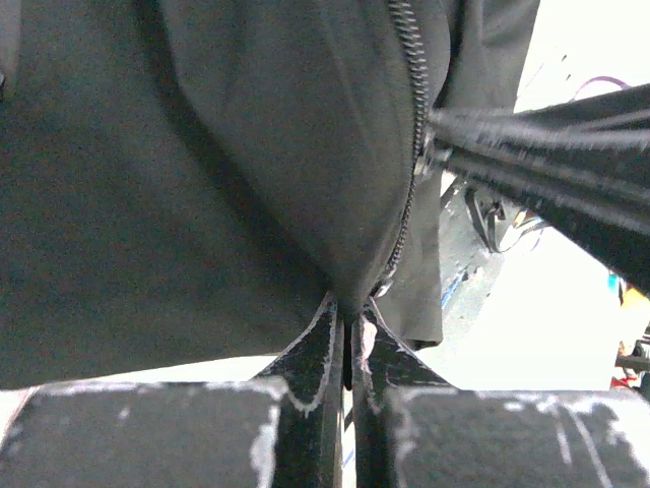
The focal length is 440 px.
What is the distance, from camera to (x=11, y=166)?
15.1 centimetres

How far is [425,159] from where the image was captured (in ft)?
0.44

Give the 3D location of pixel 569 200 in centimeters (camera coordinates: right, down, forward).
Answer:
(5.8, -1.0, 10.0)

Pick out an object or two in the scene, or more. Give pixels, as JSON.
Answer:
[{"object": "zip teeth", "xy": [415, 92]}]

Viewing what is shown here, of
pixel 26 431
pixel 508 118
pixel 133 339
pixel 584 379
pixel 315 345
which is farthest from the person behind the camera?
pixel 584 379

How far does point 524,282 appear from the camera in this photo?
1.605 feet

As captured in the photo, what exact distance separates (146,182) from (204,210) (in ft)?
0.08

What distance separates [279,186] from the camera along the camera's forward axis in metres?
0.18

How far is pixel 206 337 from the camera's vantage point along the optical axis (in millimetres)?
204

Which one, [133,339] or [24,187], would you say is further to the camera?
[133,339]

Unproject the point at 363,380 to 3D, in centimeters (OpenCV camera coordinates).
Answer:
(0.7, 2.4, 7.6)

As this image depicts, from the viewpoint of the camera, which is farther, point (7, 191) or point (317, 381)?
point (7, 191)

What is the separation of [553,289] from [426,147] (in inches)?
20.22

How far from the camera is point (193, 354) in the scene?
0.663 feet

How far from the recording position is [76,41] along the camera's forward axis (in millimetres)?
155

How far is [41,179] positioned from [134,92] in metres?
0.05

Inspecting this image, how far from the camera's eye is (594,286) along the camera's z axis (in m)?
0.71

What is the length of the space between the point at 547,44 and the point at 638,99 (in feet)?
1.81
